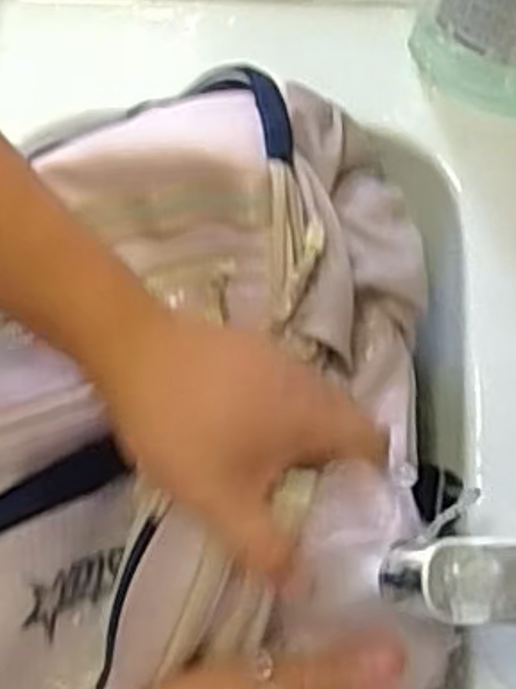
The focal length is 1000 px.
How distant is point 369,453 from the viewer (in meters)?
0.48

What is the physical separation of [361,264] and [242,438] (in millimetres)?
147

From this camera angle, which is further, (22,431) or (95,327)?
(22,431)

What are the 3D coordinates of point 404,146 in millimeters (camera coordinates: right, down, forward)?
(91, -123, 614)

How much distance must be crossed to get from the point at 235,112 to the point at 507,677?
1.062 feet

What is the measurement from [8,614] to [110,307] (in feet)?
0.62

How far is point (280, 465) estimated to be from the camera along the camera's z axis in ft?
1.49

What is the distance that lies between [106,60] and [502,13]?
9.90 inches

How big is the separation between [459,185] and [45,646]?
351 mm

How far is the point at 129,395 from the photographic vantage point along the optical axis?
1.386 ft

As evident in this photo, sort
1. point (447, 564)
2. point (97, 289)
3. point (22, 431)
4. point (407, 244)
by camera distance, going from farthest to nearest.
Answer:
point (407, 244) → point (22, 431) → point (447, 564) → point (97, 289)

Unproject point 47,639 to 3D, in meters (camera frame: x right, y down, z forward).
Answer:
(-0.106, 0.147, 0.524)

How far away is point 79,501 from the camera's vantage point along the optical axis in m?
0.53

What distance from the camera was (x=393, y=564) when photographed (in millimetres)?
439

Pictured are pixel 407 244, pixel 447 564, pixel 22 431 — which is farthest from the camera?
pixel 407 244

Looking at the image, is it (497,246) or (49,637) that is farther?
(497,246)

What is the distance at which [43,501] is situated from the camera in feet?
1.69

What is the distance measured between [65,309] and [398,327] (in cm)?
21.8

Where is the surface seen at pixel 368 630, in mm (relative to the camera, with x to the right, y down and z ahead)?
(51, 131, 485)

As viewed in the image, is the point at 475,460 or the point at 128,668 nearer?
the point at 128,668

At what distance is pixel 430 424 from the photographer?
59.4 centimetres

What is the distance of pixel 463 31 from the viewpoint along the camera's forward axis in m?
0.56

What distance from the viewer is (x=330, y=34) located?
2.049 feet
